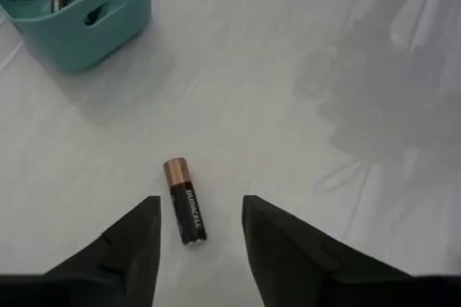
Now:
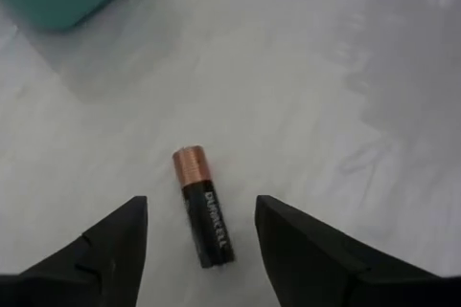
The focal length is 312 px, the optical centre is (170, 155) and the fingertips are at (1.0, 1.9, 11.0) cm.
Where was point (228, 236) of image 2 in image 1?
[202, 221]
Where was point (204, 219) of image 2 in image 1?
[186, 209]
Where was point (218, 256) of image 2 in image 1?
[195, 235]
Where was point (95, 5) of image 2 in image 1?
[107, 52]
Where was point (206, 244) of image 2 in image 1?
[186, 227]
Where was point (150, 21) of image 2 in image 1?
[151, 64]
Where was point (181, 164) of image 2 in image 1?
[170, 170]
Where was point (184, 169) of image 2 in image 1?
[172, 174]
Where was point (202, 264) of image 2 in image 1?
[183, 241]
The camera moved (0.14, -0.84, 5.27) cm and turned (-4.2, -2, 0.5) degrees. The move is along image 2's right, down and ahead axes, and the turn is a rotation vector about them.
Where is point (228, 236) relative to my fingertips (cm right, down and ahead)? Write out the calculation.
Match in image 1: (202, 221)
Lens distortion: small
Without the rotation = (202, 221) rotated by (4.2, 2, -0.5) degrees = (213, 197)
Shift in y = 197 − 236 = -39 px
Pixels from centre = 197 − 155 = 42 px
Depth = (focal length × move down − pixels from centre × move ahead) ÷ shift = (312 × (-0.84) − 42 × 5.27) ÷ (-39) = (-262.08 − 221.34) ÷ (-39) = -483.42 ÷ (-39) = 12.4 cm
Right of the camera = (x − centre x) × depth ÷ focal length = (228 − 170) × 12.4 ÷ 312 = 2.3 cm
Down from the camera = (y − centre y) × depth ÷ focal length = (236 − 155) × 12.4 ÷ 312 = 3.2 cm
Offset = (right, down, depth) − fingertips = (2.3, 3.2, 12.4) − (1.0, 1.9, 11.0) = (1.3, 1.3, 1.4) cm
If I closed now, would that point be between the fingertips? maybe
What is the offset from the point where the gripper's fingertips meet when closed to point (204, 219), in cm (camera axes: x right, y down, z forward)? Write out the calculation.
Match in image 1: (186, 209)
Lens distortion: small
Without the rotation = (186, 209) rotated by (4.2, 2, -0.5) degrees = (197, 186)
Shift in y = 186 − 219 = -33 px
Pixels from centre = 186 − 155 = 31 px
Depth = (focal length × move down − pixels from centre × move ahead) ÷ shift = (312 × (-0.84) − 31 × 5.27) ÷ (-33) = (-262.08 − 163.37) ÷ (-33) = -425.45 ÷ (-33) = 12.9 cm
Right of the camera = (x − centre x) × depth ÷ focal length = (204 − 170) × 12.9 ÷ 312 = 1.4 cm
Down from the camera = (y − centre y) × depth ÷ focal length = (219 − 155) × 12.9 ÷ 312 = 2.6 cm
Offset = (right, down, depth) − fingertips = (1.4, 2.6, 12.9) − (1.0, 1.9, 11.0) = (0.4, 0.7, 1.9) cm
If I closed now, would that point be between the fingertips? no
